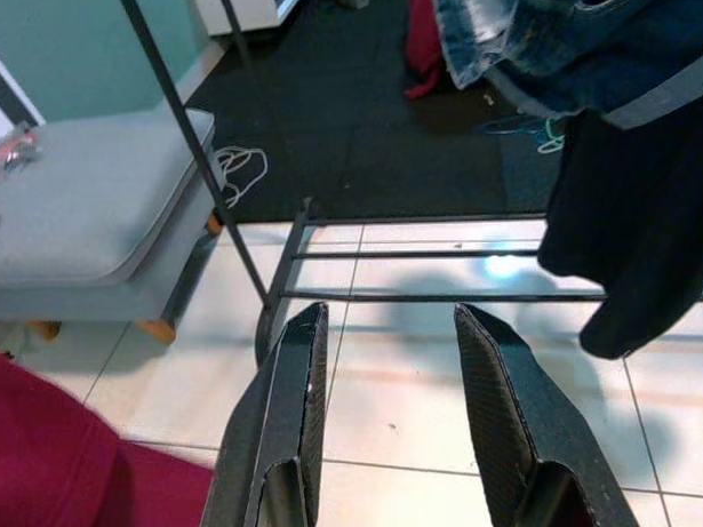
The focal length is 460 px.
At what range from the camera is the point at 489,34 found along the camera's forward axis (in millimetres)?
496

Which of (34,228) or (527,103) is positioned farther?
(34,228)

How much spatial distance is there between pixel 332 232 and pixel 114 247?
0.527 meters

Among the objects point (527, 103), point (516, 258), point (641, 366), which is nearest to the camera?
point (527, 103)

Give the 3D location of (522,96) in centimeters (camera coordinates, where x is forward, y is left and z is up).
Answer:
(50.9, -19.2, 18.7)

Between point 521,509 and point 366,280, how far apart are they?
0.986 metres

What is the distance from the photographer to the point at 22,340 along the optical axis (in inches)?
43.80

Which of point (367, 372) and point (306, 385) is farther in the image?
point (367, 372)

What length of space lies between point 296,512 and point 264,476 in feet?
0.033

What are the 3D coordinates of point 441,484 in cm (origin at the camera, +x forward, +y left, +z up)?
(75.1, -14.7, -35.9)

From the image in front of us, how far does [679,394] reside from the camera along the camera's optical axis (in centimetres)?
78.0

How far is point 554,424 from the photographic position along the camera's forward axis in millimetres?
71

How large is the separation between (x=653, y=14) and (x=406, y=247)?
2.447 ft

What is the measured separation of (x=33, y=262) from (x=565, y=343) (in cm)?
96.8

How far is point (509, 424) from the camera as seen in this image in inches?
2.93

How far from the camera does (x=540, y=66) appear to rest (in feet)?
1.421

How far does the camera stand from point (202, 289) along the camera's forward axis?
1.136 meters

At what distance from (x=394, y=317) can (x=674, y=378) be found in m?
0.515

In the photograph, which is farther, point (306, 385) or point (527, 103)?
point (527, 103)

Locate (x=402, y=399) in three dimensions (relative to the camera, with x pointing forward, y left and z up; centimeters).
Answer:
(85.6, -9.6, -25.2)

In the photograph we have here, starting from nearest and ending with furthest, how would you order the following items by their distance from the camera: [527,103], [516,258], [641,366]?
[527,103] < [641,366] < [516,258]

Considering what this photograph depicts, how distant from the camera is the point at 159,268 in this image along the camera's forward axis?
905 millimetres

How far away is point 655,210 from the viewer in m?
0.499
